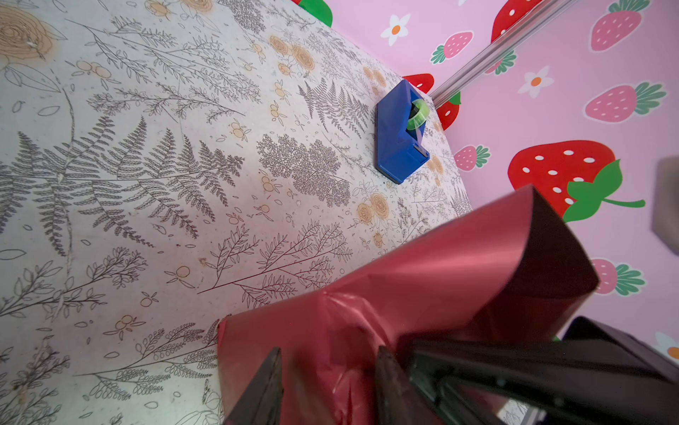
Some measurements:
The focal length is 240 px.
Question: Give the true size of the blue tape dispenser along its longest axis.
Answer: Approx. 16.7 cm.

